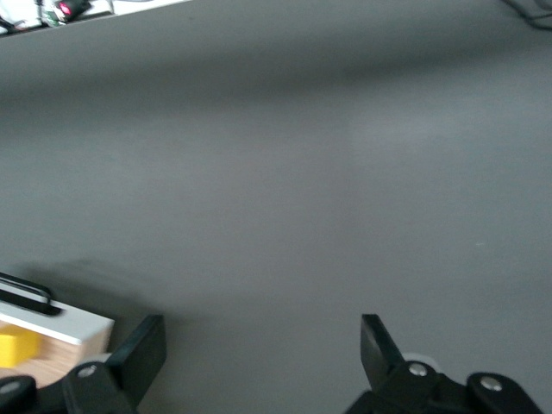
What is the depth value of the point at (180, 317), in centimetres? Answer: around 64.5 centimetres
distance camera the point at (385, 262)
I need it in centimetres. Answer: around 60.2 centimetres
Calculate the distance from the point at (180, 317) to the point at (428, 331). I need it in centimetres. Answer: around 46.5 centimetres
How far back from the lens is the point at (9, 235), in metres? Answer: around 0.663 metres
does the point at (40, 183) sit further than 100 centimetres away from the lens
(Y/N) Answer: N
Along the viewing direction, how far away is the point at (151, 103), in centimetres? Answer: around 61.6 centimetres
